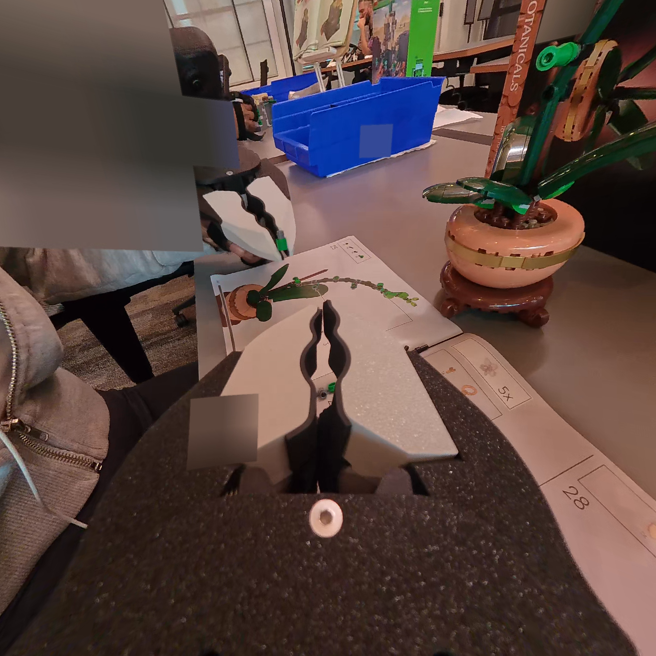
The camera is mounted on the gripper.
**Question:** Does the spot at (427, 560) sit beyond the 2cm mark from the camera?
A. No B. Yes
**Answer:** B.

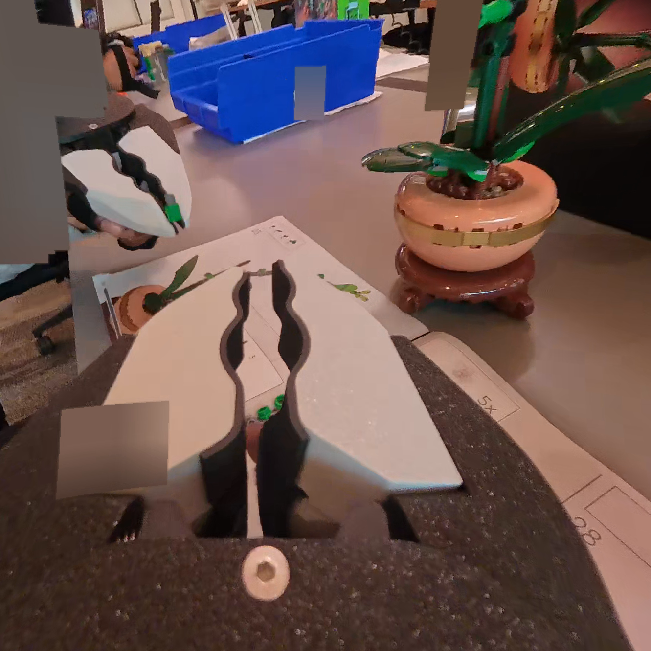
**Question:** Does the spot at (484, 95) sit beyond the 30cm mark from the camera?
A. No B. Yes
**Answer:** A.

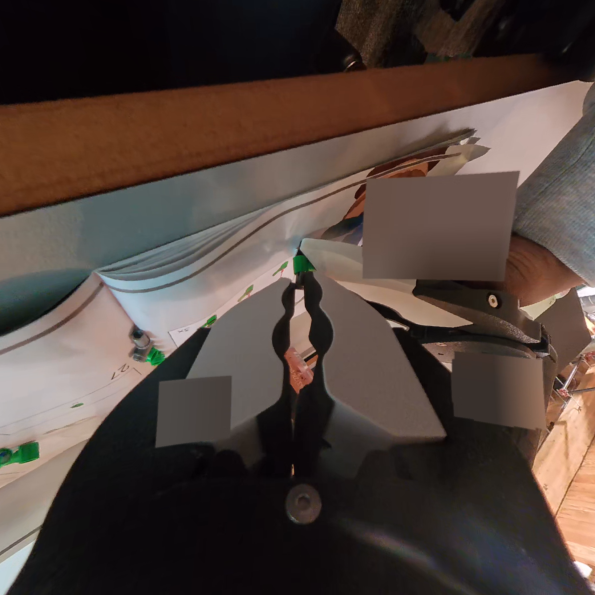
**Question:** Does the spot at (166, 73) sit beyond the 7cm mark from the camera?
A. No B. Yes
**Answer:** B.

